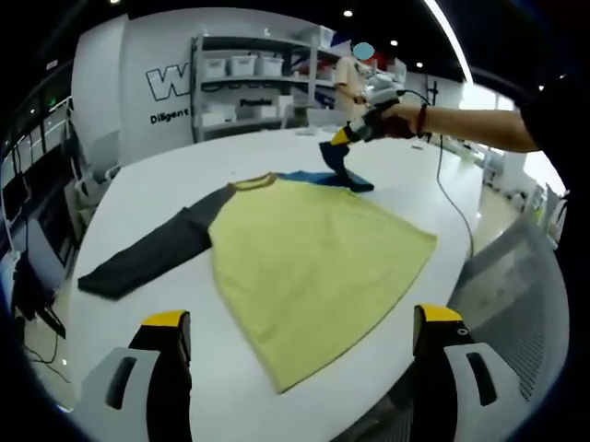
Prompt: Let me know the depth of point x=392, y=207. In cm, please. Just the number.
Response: 42.3

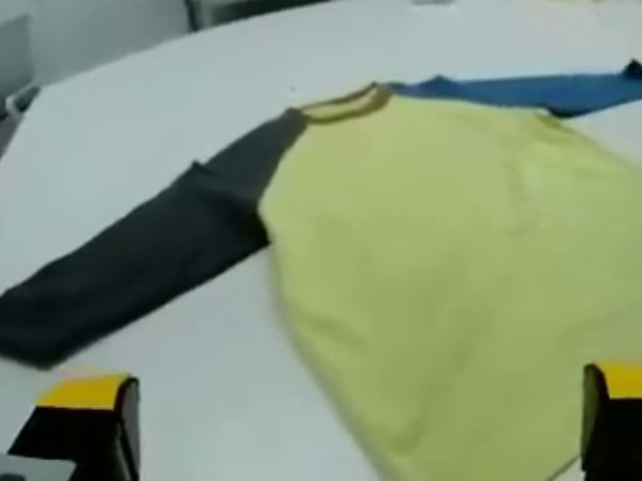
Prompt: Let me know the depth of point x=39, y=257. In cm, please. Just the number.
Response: 32.9

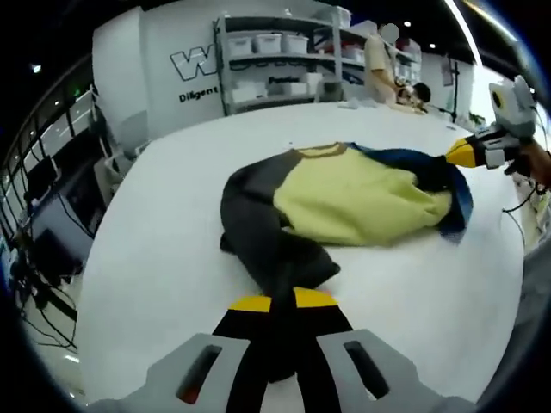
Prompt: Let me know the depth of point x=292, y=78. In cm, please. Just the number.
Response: 233.9

